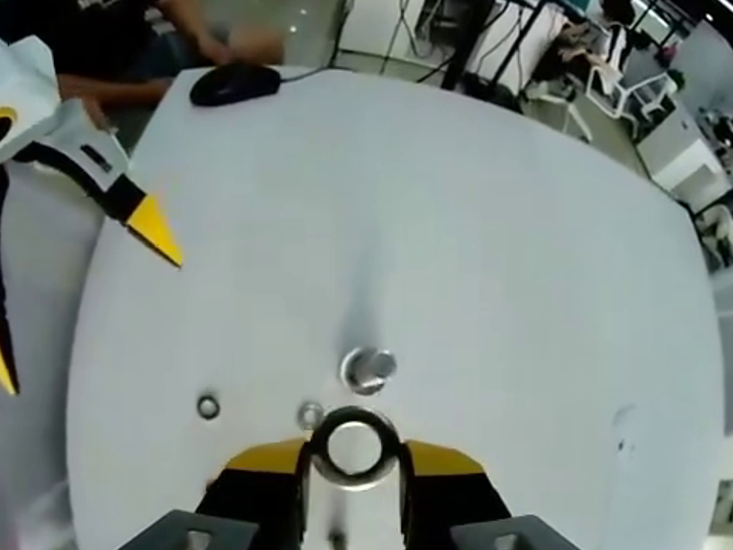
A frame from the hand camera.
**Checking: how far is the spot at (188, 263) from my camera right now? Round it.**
25 centimetres

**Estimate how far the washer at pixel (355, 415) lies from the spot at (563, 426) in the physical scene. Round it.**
26 centimetres

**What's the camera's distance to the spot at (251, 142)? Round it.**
31 centimetres

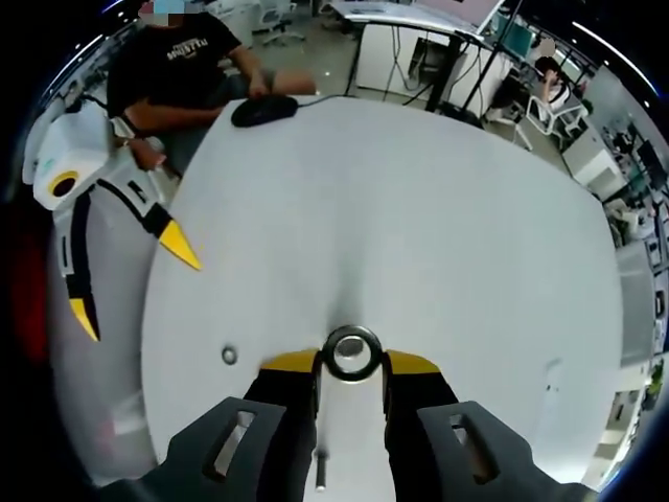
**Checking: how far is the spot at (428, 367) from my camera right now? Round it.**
8 centimetres

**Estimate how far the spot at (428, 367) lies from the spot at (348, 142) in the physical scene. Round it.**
29 centimetres

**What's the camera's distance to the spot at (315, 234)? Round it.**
23 centimetres

